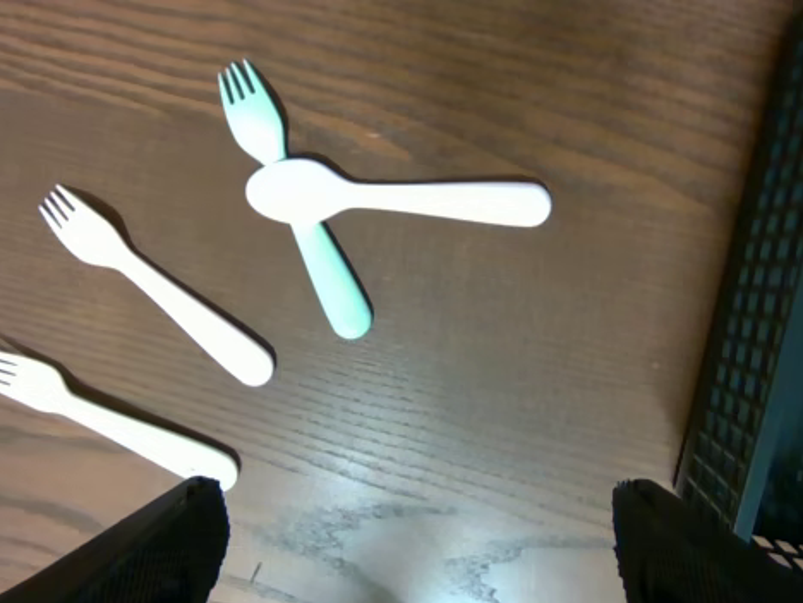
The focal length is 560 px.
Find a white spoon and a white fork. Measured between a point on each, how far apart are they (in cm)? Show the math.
White spoon: at (299, 191), depth ≈ 29.4 cm
White fork: at (90, 237), depth ≈ 30.6 cm
Difference in the image plane ≈ 12.1 cm
Depth difference = 30.6 − 29.4 = 1.2 cm
Total distance = √(difference in the image plane² + depth difference²) = √(12.1² + 1.2²) = 12.2 cm
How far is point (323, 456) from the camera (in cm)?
31.1
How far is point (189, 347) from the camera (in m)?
0.31
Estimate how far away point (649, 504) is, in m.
0.09
